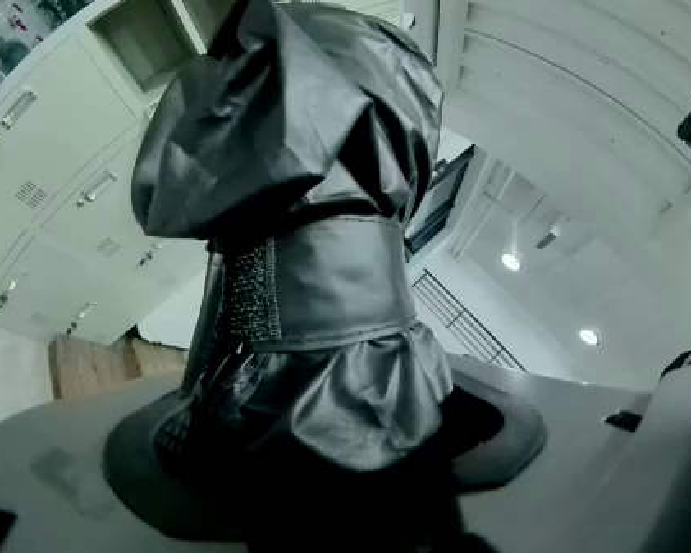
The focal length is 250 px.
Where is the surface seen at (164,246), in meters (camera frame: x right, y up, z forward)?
(-0.616, 0.084, 0.719)

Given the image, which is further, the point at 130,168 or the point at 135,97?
the point at 130,168

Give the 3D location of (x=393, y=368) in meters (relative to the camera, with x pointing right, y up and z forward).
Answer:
(0.016, -0.031, 0.082)

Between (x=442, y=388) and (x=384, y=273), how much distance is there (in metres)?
0.05

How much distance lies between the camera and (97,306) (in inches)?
26.45

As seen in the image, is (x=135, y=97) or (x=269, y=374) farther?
(x=135, y=97)

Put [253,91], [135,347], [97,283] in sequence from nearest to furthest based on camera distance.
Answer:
[253,91] < [97,283] < [135,347]

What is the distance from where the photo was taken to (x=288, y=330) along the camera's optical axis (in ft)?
0.27

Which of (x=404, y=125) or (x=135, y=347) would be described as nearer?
(x=404, y=125)

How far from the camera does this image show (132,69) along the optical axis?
473 millimetres

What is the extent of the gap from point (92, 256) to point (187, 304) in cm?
46.8

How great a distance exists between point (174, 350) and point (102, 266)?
0.58 metres

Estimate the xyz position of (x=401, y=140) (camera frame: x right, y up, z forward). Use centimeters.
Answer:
(2.2, 5.0, 8.3)

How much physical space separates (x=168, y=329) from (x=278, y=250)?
3.879 feet

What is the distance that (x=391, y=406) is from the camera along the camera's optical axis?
3.01 inches

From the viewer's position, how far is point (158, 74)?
54.4cm

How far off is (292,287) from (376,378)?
0.132ft

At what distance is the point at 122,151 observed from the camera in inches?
16.51

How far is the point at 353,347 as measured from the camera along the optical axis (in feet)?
0.27

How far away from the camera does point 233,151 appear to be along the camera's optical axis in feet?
0.23

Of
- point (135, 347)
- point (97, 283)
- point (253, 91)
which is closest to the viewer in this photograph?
point (253, 91)

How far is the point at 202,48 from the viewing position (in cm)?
39.4

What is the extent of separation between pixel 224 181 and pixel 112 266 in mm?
904
